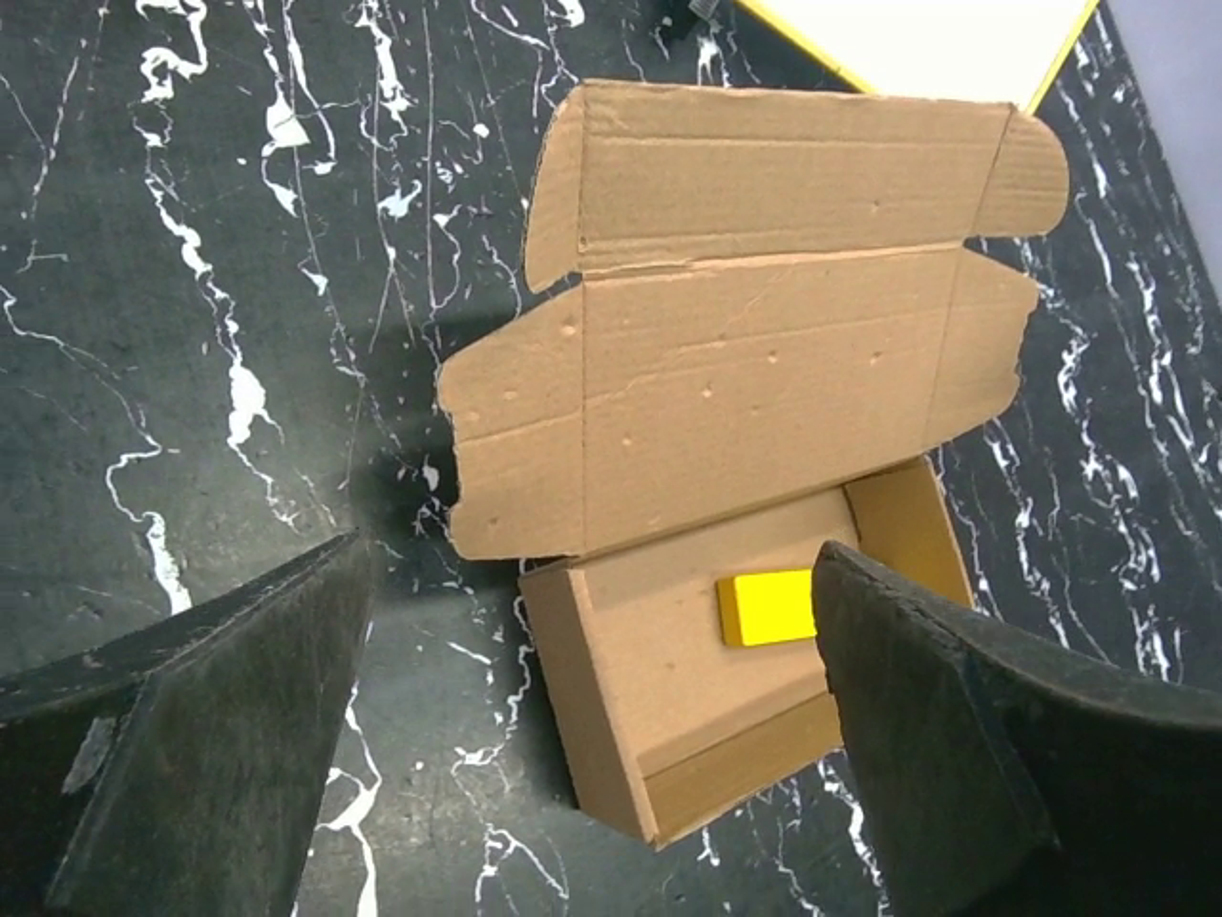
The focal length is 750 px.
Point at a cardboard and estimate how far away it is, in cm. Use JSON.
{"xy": [783, 323], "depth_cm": 25.3}
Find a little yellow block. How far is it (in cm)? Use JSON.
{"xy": [766, 606], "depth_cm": 31.5}
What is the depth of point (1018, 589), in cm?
41.6
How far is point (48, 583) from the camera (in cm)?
22.1
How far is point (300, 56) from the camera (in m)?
0.290
